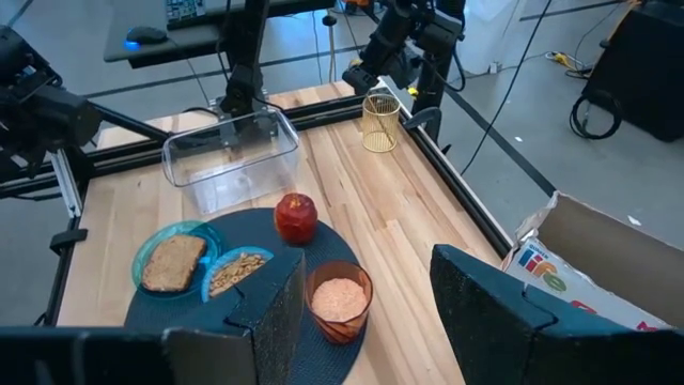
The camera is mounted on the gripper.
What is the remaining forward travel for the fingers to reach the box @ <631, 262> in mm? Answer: 122 mm.
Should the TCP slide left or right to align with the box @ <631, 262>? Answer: Right.
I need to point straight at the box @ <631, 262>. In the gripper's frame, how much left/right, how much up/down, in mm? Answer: 203 mm to the right and 79 mm down.
